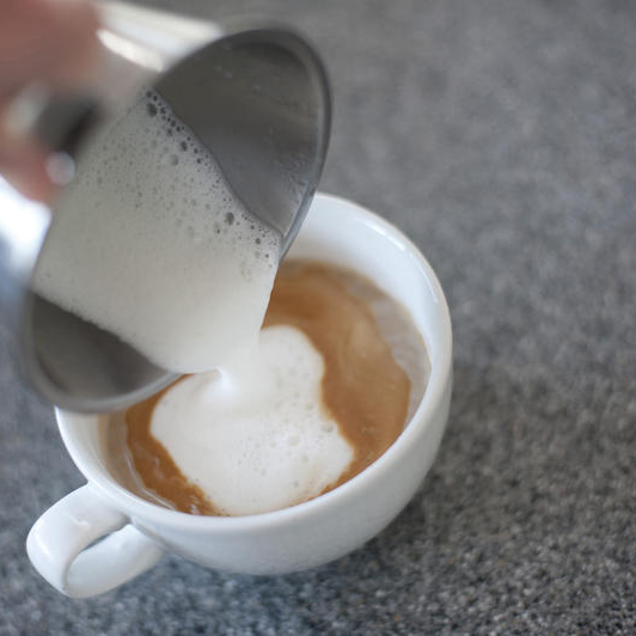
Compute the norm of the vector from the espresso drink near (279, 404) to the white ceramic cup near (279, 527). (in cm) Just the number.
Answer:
5.1
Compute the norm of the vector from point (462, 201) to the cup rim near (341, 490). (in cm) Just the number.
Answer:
14.5
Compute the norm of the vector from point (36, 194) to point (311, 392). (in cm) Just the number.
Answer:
11.1
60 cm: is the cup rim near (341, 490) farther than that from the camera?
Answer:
no
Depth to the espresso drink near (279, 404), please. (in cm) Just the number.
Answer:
33.6
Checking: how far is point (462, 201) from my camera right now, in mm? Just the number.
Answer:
408
